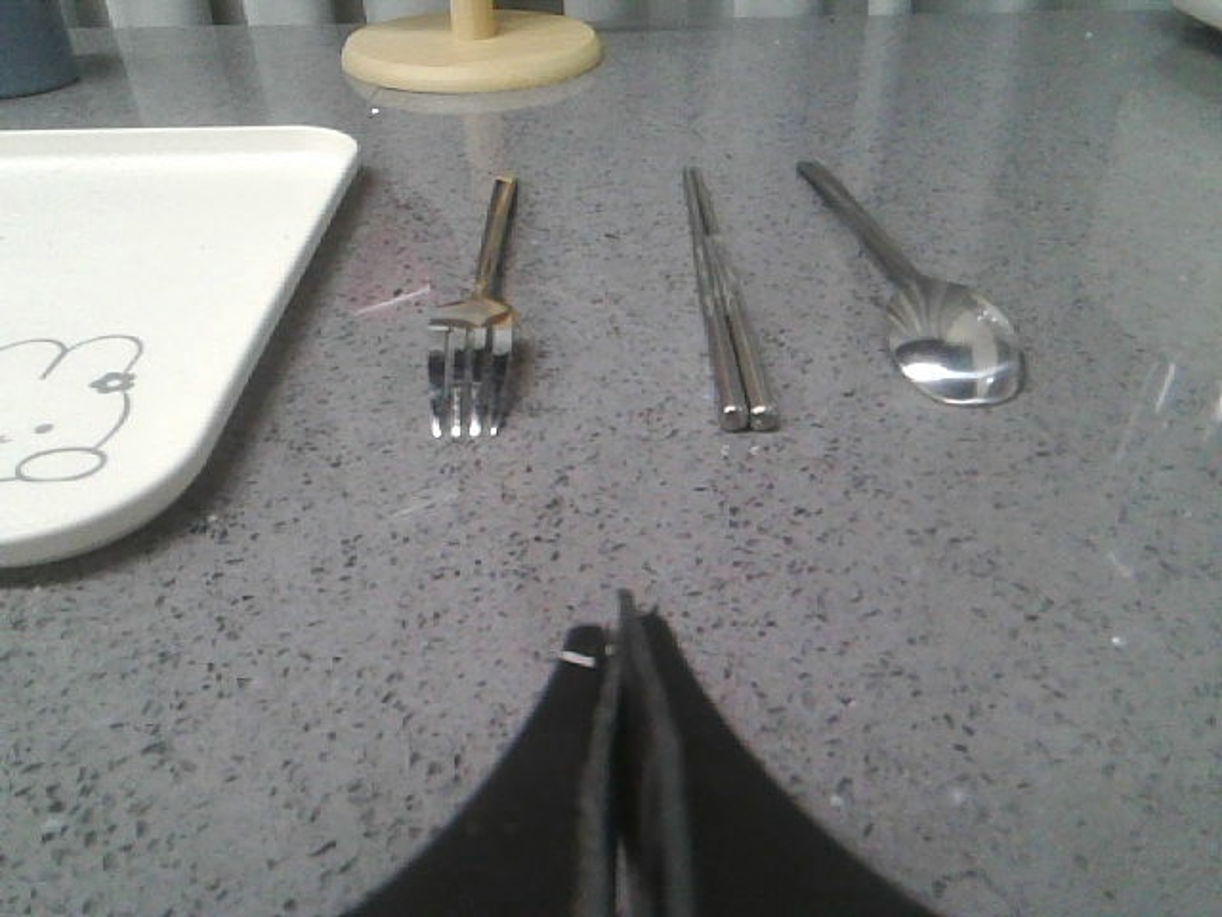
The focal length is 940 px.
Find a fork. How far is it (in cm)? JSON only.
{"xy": [468, 329], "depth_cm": 26.3}
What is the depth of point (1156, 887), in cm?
14.2
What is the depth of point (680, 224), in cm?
35.2
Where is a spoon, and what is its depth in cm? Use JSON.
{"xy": [957, 348], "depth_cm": 27.1}
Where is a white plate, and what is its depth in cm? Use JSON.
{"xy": [159, 247], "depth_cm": 33.3}
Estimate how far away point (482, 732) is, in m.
0.166
